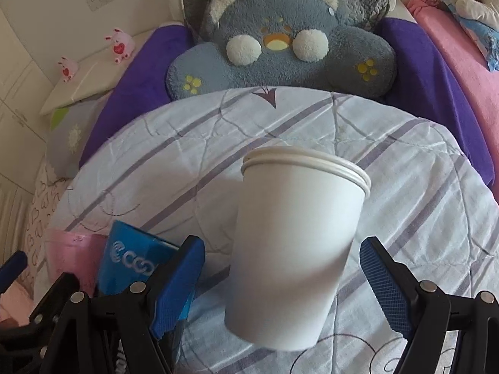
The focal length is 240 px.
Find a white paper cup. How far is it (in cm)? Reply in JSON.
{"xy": [301, 202], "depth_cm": 9.9}
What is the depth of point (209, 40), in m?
0.58
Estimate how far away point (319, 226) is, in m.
0.10
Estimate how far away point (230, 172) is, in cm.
17.8
